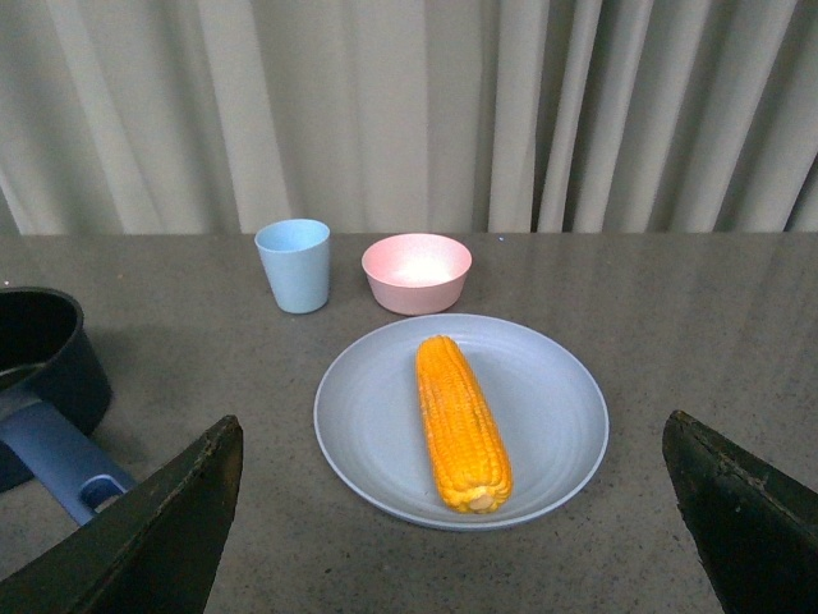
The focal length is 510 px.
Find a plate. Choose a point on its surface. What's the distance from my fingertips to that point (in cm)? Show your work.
Where the fingertips would meet: at (449, 427), depth ~ 10.0 cm
Plate: at (543, 397), depth ~ 42.3 cm
Forward = object depth - fingertip depth = 42.3 - 10.0 = 32.3 cm
Right of the fingertips ~ 10.4 cm
Down from the fingertips ~ 4.8 cm
Straight-line distance = sqrt(forward**2 + right**2 + down**2) = sqrt(32.3**2 + 10.4**2 + 4.8**2) = 34.3 cm
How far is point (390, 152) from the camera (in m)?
0.646
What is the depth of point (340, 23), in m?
0.590
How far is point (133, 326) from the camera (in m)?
0.531
